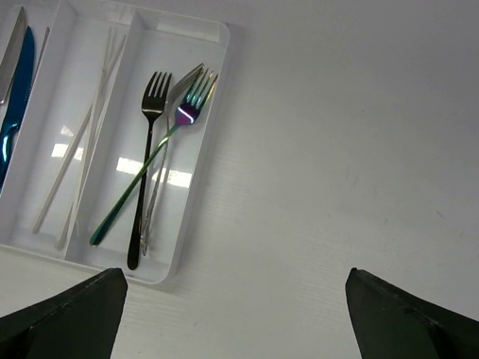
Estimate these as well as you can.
The axial distance from the jaws to the blue knife at x=23, y=76 is 0.301 meters.
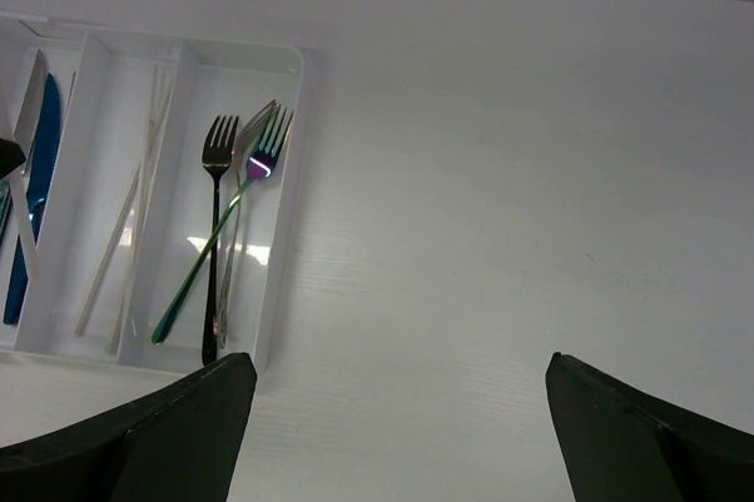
The axial distance from the jaws to the blue knife at x=48, y=128 is 0.293 meters.
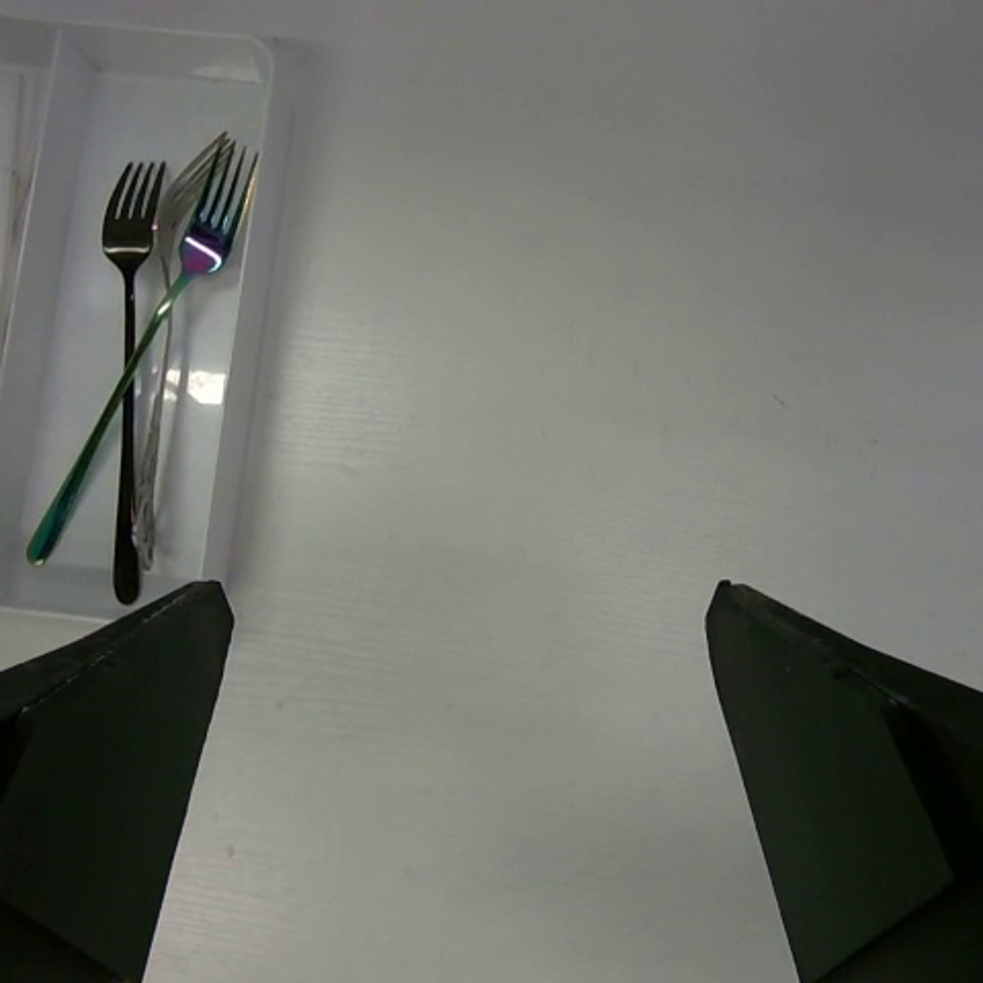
The axial distance from the jaws to the white tray at x=125, y=93 is 0.317 meters.
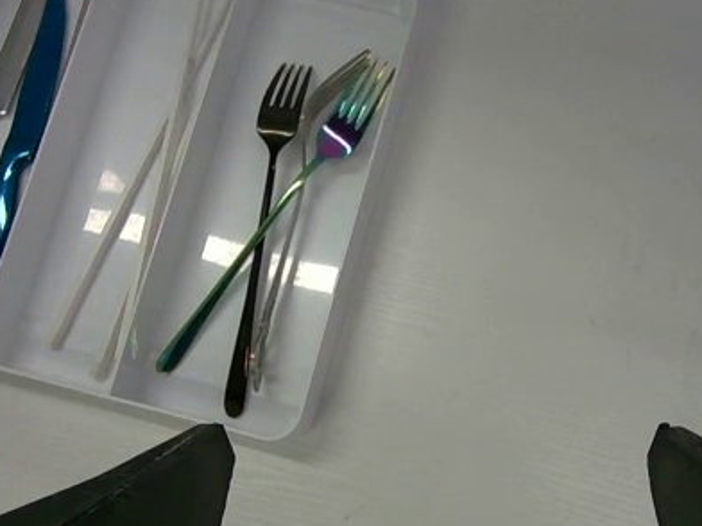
The axial distance from the jaws to the blue knife at x=40, y=81 is 0.309 meters.
